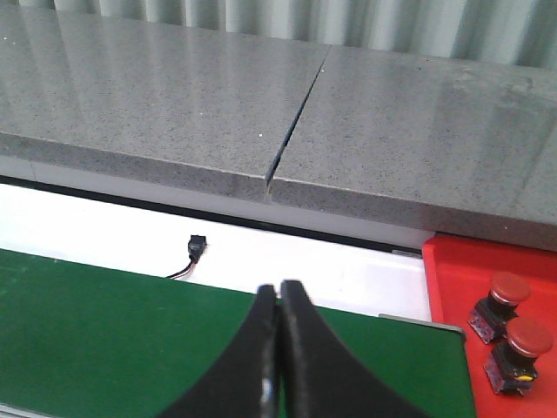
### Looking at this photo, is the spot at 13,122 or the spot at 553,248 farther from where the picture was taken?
the spot at 13,122

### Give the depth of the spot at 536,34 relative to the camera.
94.3 centimetres

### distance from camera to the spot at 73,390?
33.1 centimetres

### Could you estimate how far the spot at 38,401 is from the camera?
32.3 centimetres

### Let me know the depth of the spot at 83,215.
61.1 centimetres

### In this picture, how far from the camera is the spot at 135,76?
78.8 centimetres

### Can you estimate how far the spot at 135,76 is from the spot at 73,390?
59.7 centimetres

